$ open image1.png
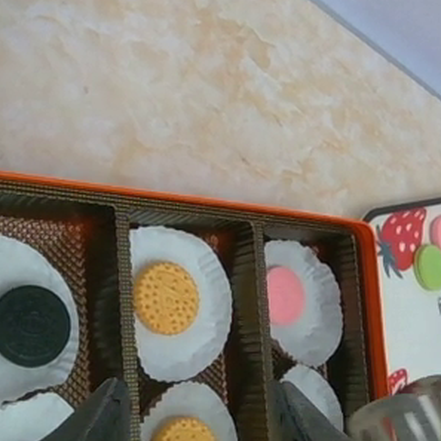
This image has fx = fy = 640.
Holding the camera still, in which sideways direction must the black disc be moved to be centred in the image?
Right.

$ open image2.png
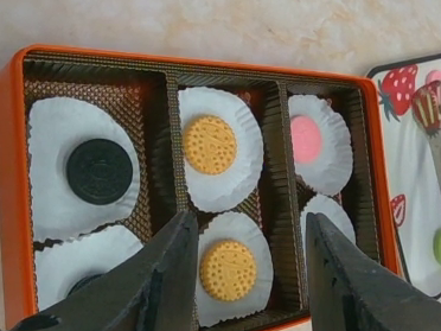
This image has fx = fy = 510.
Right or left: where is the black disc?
Left.

